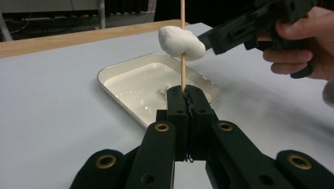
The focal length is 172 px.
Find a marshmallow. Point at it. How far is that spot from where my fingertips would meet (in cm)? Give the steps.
Where the fingertips would meet: pixel (181, 106), depth: about 11.4 cm
Marshmallow: pixel (181, 43), depth: about 8.7 cm
Forward = object depth - fingertip depth = 8.7 - 11.4 = -2.7 cm
Right of the fingertips: about -0.2 cm
Down from the fingertips: about -3.3 cm
Straight-line distance = sqrt(forward^2 + right^2 + down^2) = sqrt((-2.7)^2 + (-0.2)^2 + (-3.3)^2) = 4.3 cm
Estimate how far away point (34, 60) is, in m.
0.28
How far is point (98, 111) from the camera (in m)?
0.23
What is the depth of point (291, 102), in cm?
32.6
